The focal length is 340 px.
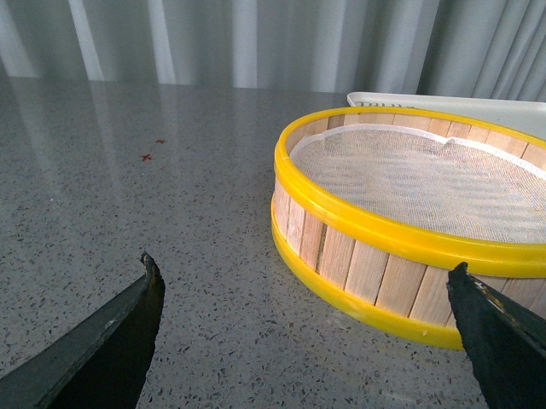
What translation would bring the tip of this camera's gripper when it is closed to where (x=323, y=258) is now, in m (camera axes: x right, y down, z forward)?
(0.020, 0.007, 0.094)

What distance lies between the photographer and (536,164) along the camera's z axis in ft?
0.912

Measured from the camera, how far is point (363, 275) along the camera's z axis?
18.1 centimetres

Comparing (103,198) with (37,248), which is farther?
(103,198)

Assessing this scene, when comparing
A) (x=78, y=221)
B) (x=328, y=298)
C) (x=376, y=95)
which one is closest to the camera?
(x=328, y=298)

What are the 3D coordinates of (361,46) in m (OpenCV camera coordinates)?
(0.173, -0.318, 0.659)

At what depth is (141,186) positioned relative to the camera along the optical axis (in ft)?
1.043

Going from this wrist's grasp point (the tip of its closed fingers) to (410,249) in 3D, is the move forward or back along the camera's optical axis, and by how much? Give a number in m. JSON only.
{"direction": "forward", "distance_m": 0.057}

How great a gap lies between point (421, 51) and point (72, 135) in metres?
0.610

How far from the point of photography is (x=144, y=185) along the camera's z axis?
0.320 meters

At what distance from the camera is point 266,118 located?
0.521 m

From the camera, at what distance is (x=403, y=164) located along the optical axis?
31.6 centimetres

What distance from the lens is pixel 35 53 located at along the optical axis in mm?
660

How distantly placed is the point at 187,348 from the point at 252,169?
0.217 meters

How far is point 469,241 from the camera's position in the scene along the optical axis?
0.152 m

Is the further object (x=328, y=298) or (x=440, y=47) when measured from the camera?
(x=440, y=47)

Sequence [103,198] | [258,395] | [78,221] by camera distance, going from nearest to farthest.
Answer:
[258,395]
[78,221]
[103,198]

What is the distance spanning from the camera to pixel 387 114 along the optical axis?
335 mm

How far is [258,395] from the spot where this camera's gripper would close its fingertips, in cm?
8.6

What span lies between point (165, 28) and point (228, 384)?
640 mm

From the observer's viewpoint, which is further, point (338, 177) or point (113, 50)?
point (113, 50)

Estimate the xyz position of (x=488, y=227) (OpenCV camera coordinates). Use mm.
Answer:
(149, 12, 233)

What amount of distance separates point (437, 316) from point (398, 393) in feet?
0.139

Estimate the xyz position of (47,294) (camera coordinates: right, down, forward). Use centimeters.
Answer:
(-13.5, 5.1, 20.2)

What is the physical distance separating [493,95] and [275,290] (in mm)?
693

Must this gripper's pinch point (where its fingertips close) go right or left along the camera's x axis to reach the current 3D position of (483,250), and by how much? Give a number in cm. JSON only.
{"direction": "right", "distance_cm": 8.5}

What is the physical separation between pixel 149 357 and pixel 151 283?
0.067 feet
